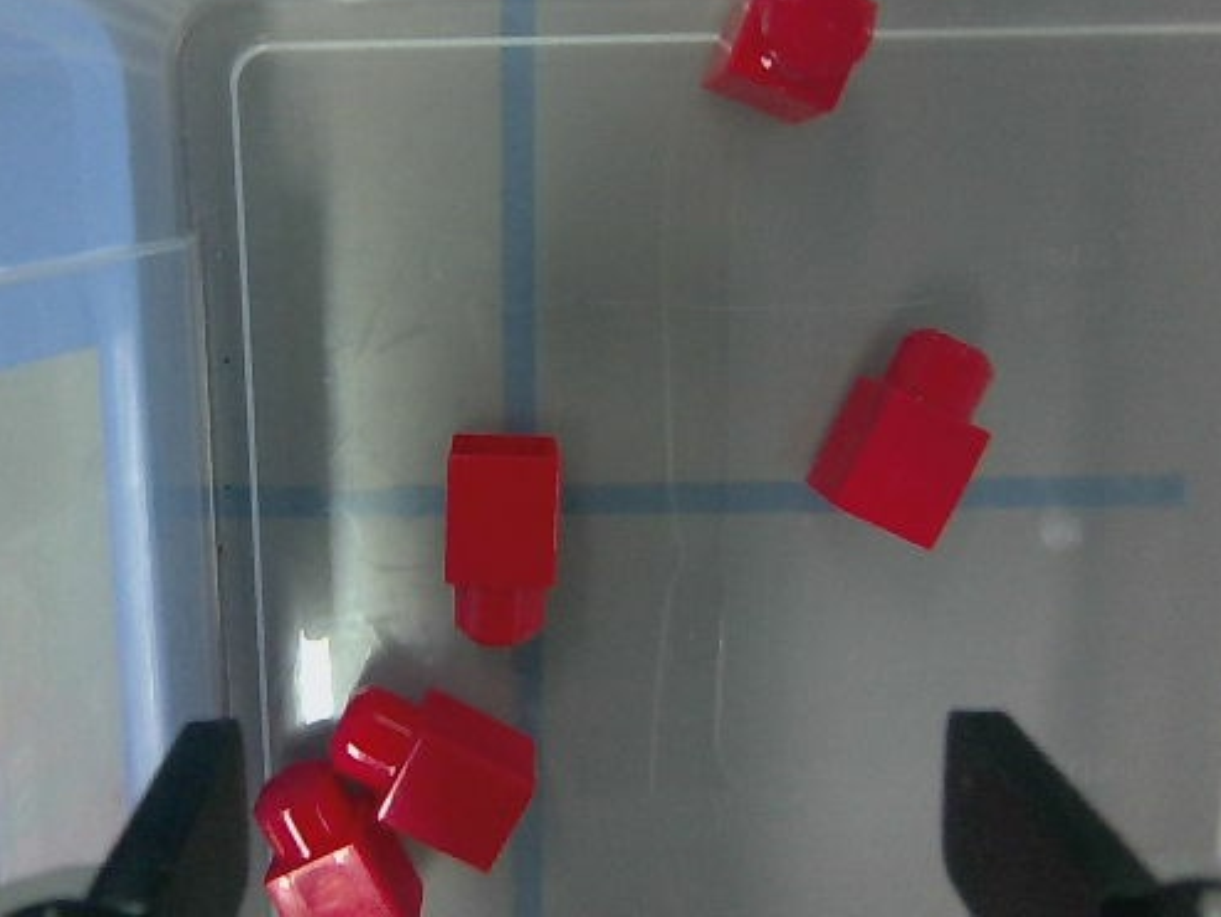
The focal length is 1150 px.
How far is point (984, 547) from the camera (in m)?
0.357
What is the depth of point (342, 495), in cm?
35.3
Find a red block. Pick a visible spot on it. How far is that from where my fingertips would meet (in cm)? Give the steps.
Where the fingertips would meet: pixel (587, 739), depth ≈ 16.0 cm
Red block: pixel (502, 525), depth ≈ 31.7 cm
Forward = object depth − fingertip depth = 31.7 − 16.0 = 15.7 cm
Right of the fingertips ≈ -1.1 cm
Down from the fingertips ≈ -0.3 cm
Distance = √(forward² + right² + down²) = √(15.7² + (-1.1)² + (-0.3)²) = 15.7 cm
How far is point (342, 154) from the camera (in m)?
0.340
